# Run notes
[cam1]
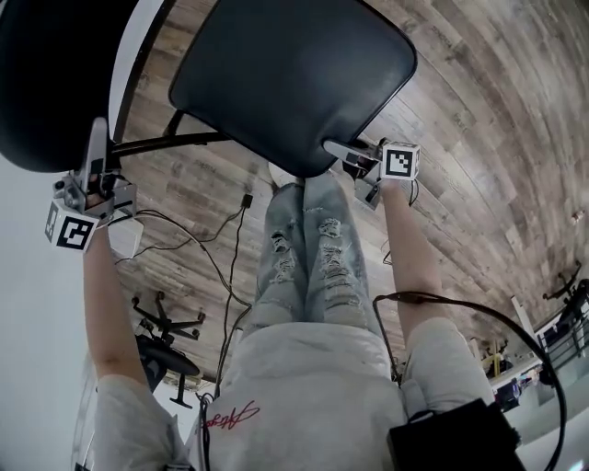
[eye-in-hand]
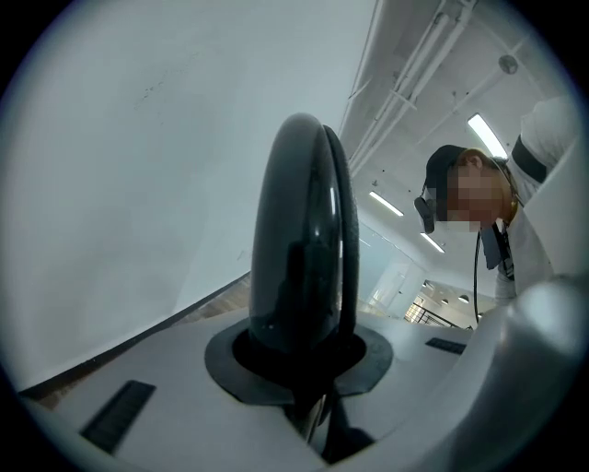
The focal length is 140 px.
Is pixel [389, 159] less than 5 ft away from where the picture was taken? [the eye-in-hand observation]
Nope
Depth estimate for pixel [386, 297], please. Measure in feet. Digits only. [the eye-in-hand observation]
13.7
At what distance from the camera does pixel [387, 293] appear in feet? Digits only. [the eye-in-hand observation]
13.7
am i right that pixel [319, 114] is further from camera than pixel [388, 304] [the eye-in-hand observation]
Nope
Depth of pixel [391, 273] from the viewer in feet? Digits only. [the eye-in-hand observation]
13.7
